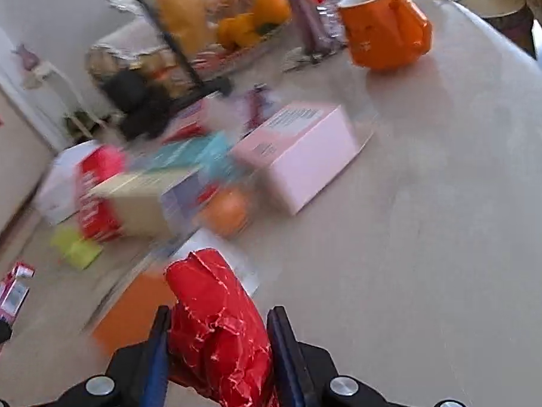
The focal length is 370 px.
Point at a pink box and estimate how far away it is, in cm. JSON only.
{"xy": [303, 145], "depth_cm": 24.6}
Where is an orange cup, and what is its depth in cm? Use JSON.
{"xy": [386, 29], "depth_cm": 29.6}
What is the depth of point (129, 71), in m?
0.632
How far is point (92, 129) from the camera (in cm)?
349.8
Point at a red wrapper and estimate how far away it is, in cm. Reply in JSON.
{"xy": [220, 353], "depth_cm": 9.4}
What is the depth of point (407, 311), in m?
0.163
